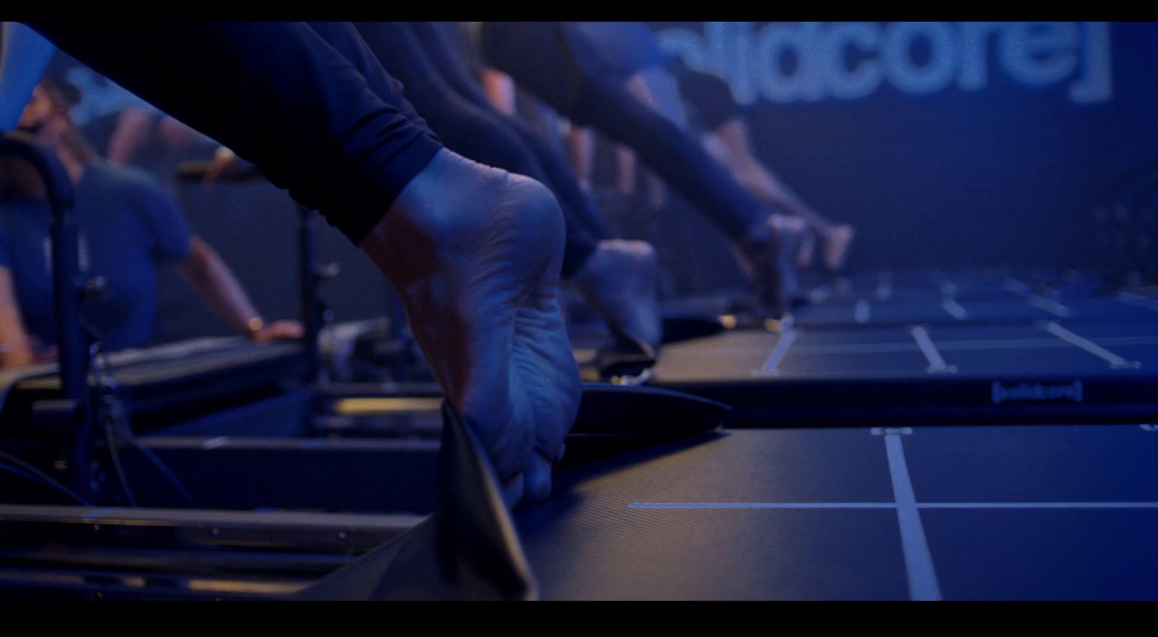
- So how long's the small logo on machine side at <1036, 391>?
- 0.10 metres
